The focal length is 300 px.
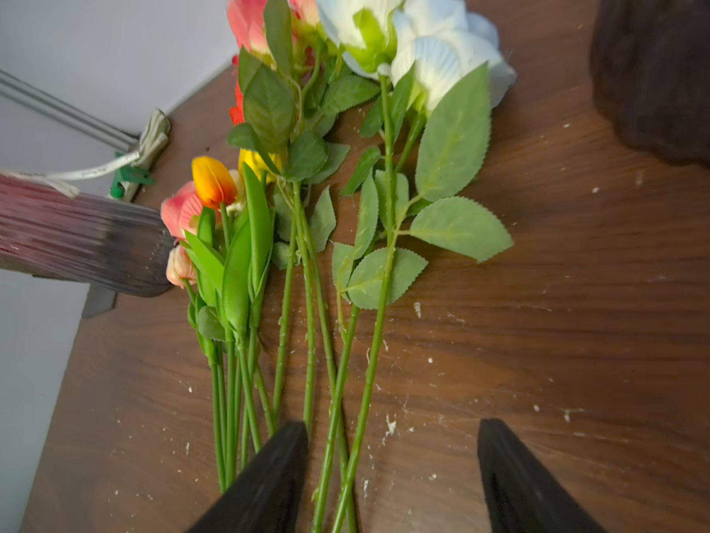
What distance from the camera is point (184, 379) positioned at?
326mm

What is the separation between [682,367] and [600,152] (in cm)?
10.0

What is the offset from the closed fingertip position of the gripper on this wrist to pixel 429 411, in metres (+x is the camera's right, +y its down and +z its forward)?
(0.036, 0.025, 0.071)

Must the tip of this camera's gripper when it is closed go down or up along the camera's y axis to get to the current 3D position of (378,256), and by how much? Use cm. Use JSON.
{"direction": "up", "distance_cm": 5.7}

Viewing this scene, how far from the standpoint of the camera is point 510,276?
15.8 centimetres

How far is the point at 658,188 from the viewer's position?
129 millimetres

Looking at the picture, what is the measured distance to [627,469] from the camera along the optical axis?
114 mm

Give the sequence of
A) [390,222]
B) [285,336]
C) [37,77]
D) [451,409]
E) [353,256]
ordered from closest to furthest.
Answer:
[451,409] → [390,222] → [353,256] → [285,336] → [37,77]

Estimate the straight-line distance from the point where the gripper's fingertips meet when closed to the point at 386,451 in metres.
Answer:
0.097

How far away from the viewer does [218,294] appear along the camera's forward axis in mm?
263

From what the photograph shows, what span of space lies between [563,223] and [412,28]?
13.3 centimetres

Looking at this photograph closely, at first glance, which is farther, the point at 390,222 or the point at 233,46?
the point at 233,46

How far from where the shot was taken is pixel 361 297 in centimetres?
18.9

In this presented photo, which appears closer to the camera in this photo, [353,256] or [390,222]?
[390,222]

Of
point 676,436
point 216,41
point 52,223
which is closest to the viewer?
point 676,436

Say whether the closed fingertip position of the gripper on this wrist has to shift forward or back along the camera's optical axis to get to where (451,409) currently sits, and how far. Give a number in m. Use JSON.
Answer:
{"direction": "forward", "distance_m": 0.065}

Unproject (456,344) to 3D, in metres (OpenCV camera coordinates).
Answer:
(0.058, 0.041, 0.167)

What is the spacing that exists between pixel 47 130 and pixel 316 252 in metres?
0.769

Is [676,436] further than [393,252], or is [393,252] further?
[393,252]

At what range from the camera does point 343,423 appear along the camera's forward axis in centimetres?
19.6

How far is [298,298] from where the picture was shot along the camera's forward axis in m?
0.253

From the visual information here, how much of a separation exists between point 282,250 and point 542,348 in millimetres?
209

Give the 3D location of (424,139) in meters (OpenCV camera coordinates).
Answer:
(0.037, -0.062, 0.155)

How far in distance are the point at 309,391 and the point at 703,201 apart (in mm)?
233

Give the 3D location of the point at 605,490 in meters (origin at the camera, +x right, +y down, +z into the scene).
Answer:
(0.104, 0.086, 0.116)

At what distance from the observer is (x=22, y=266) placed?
31.9 centimetres
